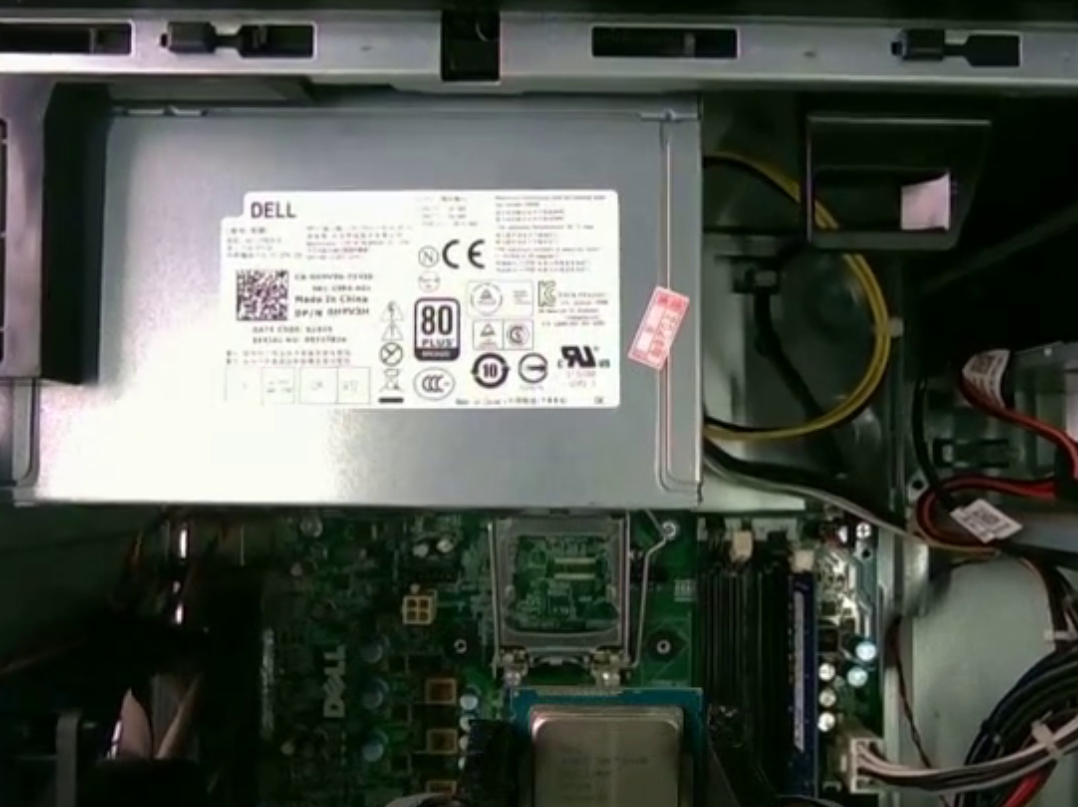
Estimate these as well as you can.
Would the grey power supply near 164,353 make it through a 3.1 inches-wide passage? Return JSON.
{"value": false}
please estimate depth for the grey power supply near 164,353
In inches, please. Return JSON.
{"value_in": 6.0}
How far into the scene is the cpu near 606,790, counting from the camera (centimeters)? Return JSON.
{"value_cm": 15.2}
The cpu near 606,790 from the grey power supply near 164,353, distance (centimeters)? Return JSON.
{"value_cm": 12.1}
